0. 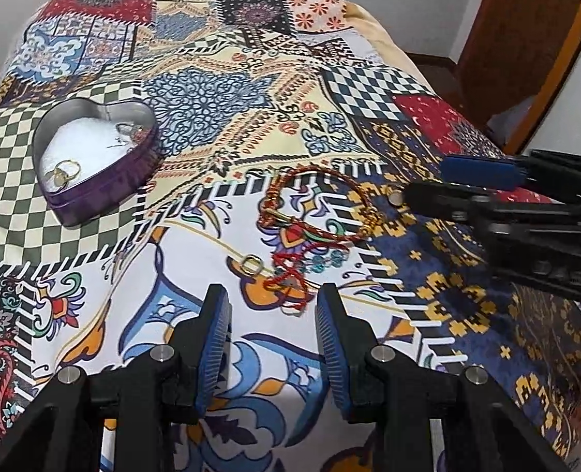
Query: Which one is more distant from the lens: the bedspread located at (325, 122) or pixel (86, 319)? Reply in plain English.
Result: The bedspread located at (325, 122).
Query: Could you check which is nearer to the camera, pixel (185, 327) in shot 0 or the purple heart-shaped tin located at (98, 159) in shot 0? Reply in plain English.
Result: That would be pixel (185, 327) in shot 0.
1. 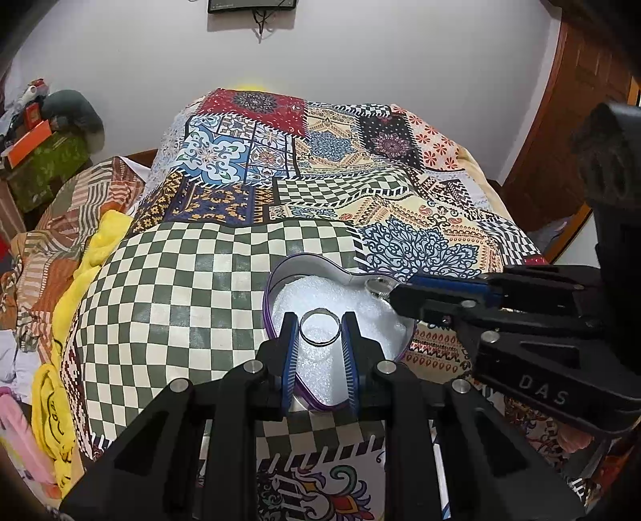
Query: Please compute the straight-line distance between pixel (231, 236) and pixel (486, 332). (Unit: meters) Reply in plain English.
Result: About 0.194 m.
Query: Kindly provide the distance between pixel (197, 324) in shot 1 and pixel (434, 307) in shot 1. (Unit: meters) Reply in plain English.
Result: It comes to 0.146 m.
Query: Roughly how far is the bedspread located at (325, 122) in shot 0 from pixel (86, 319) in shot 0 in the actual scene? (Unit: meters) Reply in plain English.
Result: 0.209 m or so.
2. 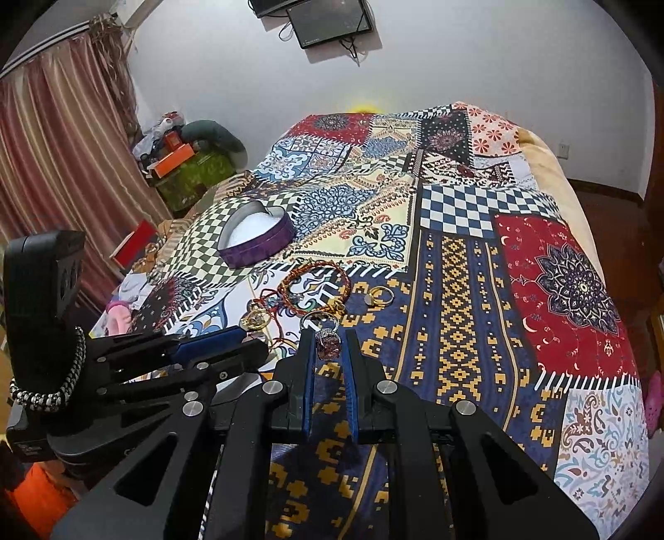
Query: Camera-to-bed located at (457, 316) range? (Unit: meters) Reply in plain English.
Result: That's 0.166 m.
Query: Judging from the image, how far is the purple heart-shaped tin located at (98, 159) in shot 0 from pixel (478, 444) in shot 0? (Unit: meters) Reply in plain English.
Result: Roughly 0.238 m.
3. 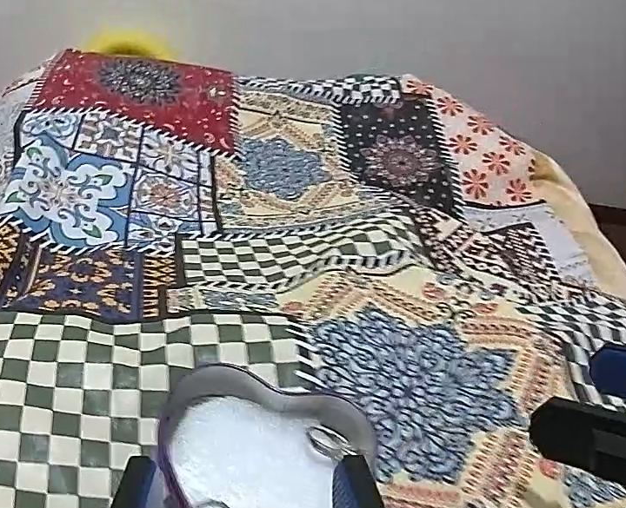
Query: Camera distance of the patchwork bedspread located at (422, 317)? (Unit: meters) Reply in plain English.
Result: It's 0.361 m away.
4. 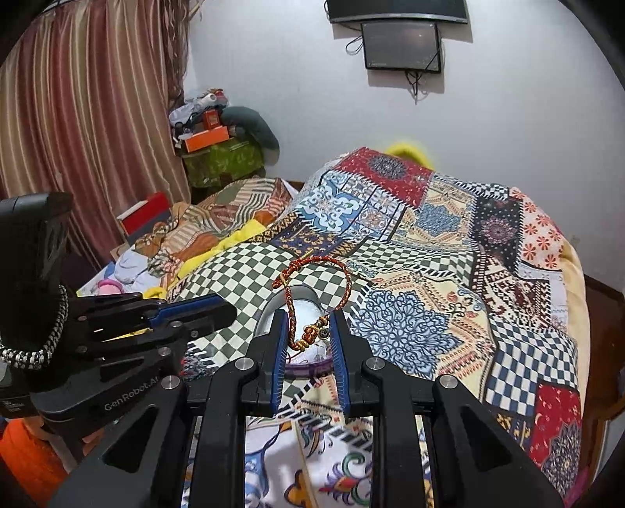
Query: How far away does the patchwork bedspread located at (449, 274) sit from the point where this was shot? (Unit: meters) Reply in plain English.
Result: Maybe 0.296 m.
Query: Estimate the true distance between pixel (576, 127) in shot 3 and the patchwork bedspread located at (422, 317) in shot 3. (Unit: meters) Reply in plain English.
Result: Somewhere around 1.720 m.
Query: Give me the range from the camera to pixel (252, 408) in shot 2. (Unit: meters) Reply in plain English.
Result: Roughly 0.068 m from the viewpoint.
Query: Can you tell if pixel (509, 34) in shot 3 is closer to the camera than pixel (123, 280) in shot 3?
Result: nope
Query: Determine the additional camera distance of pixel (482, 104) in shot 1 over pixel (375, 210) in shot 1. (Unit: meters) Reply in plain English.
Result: By about 0.931 m.
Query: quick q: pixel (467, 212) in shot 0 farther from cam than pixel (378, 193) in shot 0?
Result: nope
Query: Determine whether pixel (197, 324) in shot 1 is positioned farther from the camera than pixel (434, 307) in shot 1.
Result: yep
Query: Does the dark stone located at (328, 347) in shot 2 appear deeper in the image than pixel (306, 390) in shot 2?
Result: yep
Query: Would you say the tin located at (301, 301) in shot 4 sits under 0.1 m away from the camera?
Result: nope
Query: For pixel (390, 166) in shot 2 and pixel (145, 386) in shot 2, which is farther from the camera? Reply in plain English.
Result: I'd go with pixel (390, 166) in shot 2.
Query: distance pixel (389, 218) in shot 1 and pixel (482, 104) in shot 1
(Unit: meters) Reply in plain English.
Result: Roughly 1.743 m in a straight line.
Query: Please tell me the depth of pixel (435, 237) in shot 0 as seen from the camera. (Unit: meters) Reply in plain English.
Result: Roughly 0.173 m.
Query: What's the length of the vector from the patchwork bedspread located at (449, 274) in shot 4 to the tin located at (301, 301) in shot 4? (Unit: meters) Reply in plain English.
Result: Approximately 0.211 m.
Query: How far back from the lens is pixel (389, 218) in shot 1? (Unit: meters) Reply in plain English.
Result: I'd estimate 0.254 m.
